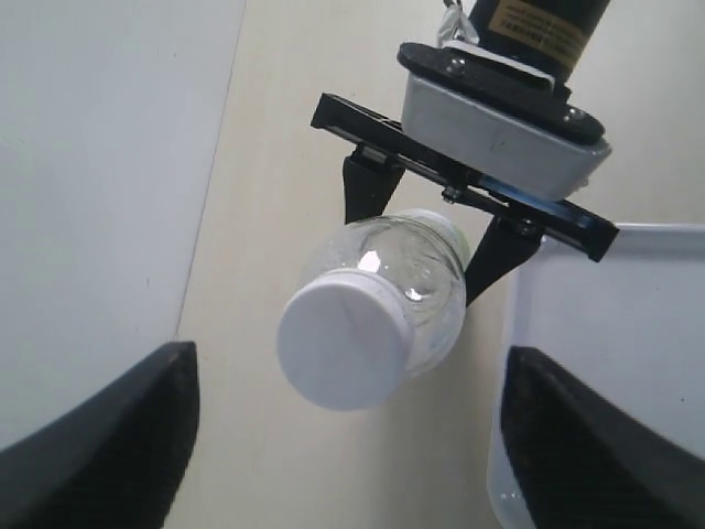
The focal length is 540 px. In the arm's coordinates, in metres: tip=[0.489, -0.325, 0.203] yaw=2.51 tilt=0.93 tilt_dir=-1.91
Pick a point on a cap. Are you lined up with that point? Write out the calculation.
Cap: pixel (343, 345)
Going straight down, the gripper lands at: (502, 488)
Gap right in the picture ≈ -0.012 m
Gap up in the picture ≈ 0.016 m
Picture right, in the arm's axes = (cos(yaw), sin(yaw)) = (cos(2.51), sin(2.51)) = (-0.807, 0.590)
Picture up, in the arm's axes = (-sin(yaw), cos(yaw)) = (-0.590, -0.807)
Move = gap right · picture right + gap up · picture up = -0.012 · (-0.807, 0.590) + 0.016 · (-0.590, -0.807) = (0.000, -0.020) m
Goal = tip + move = (0.489, -0.325) + (0.000, -0.020) = (0.489, -0.345) m
Distance to move = √(0.000² + (-0.020)²) = 0.02000 m
Lined up (within 0.02 m)? 0.02000 ≥ 0.02, so no
